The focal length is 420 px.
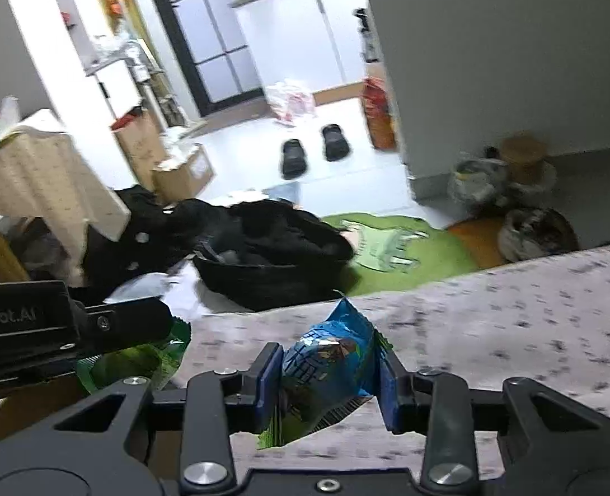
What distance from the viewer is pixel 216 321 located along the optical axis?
15.66 inches

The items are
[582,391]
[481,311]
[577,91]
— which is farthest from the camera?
[577,91]

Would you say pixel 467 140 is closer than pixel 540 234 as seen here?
No

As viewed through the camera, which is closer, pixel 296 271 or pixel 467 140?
pixel 296 271

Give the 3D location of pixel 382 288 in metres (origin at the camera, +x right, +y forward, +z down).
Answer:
(0.192, 1.025, 0.099)

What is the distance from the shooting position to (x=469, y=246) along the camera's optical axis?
3.363 ft

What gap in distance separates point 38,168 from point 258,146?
51.77 inches

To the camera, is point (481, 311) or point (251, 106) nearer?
point (481, 311)

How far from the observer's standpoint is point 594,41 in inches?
34.13

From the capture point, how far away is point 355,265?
113.4 centimetres

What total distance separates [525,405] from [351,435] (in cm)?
21.1

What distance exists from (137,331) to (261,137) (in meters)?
2.232

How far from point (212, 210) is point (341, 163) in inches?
21.46

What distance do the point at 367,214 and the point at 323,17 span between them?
1.387 metres

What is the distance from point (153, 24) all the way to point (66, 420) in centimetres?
323.9

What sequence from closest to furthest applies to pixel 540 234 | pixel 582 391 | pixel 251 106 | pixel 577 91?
1. pixel 582 391
2. pixel 540 234
3. pixel 577 91
4. pixel 251 106

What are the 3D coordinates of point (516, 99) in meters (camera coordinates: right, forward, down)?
(0.601, 1.039, -0.430)

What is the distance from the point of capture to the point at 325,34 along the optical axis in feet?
6.944

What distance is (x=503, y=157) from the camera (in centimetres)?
106.6

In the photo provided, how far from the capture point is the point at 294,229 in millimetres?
1087

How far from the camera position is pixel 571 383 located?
0.218 m

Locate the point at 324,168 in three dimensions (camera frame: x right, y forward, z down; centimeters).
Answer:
(7.7, 167.2, -32.2)

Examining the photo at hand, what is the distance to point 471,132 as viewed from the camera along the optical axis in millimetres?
1133
